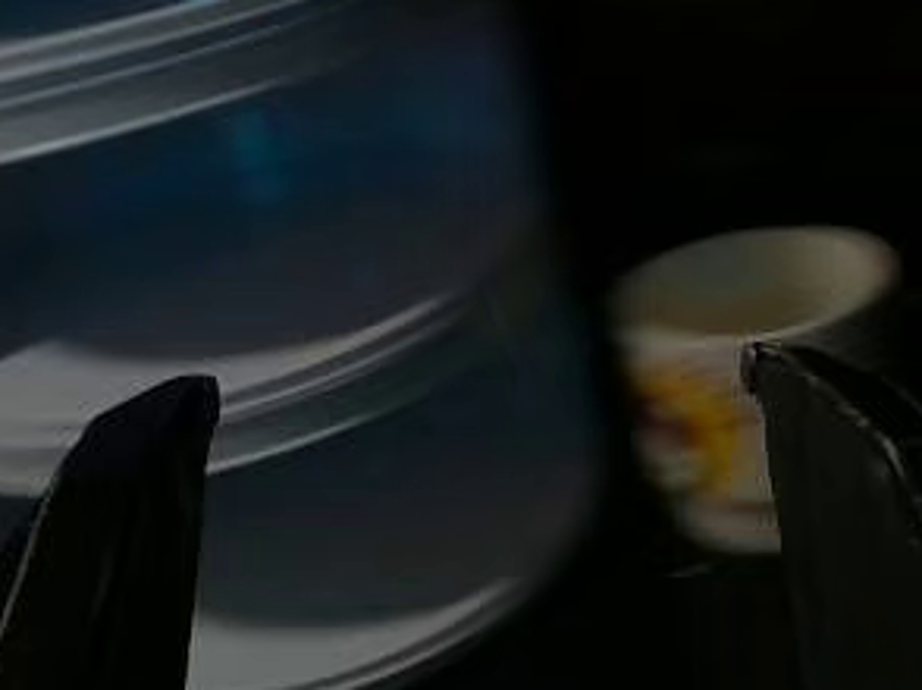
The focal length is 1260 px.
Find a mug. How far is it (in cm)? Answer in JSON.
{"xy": [801, 286], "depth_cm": 44.6}
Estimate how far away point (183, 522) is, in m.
0.092
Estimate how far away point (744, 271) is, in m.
0.456
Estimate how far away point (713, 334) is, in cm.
44.6
